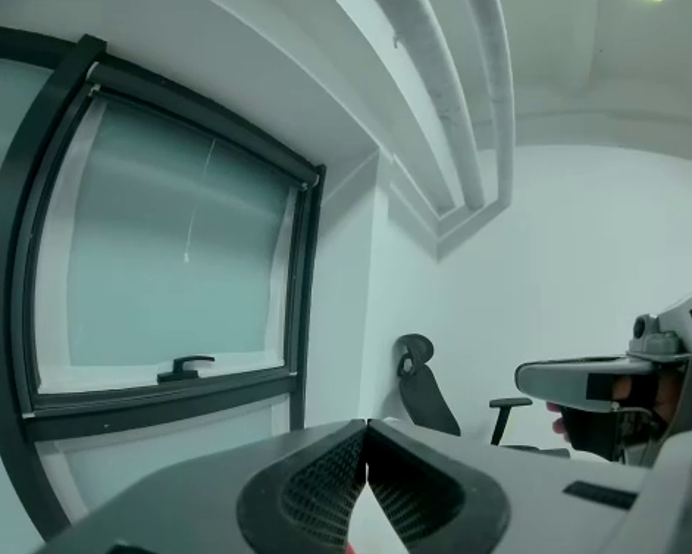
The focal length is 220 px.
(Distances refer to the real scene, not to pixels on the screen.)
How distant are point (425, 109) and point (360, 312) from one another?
92.4 cm

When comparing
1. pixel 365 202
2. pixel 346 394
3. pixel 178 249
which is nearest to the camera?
pixel 178 249

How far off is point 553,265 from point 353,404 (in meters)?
1.456

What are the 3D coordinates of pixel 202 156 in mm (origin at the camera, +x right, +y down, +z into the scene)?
(-451, -388, 609)

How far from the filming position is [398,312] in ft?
3.290

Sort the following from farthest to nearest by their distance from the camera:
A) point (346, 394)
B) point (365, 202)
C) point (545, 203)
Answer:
point (545, 203) > point (365, 202) > point (346, 394)

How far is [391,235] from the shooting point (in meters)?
0.960

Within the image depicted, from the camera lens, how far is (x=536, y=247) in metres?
1.162

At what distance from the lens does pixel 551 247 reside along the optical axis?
1.105 metres

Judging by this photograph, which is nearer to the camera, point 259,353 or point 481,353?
point 259,353

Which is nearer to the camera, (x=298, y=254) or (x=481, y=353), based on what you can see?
(x=298, y=254)

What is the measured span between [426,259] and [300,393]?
1.061m

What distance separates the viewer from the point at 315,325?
812 millimetres

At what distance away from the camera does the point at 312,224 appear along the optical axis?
2.908 ft

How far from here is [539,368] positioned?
0.131m

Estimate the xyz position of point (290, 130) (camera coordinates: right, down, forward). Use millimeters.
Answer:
(-200, -524, 725)

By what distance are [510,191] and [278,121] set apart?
1339mm

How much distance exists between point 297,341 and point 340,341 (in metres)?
0.185

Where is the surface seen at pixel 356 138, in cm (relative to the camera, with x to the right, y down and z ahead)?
(3.1, -49.8, 74.8)

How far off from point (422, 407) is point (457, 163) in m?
1.231

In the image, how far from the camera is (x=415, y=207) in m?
1.214

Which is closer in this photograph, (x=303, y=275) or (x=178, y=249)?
(x=178, y=249)

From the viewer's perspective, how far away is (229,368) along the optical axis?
65.5 centimetres
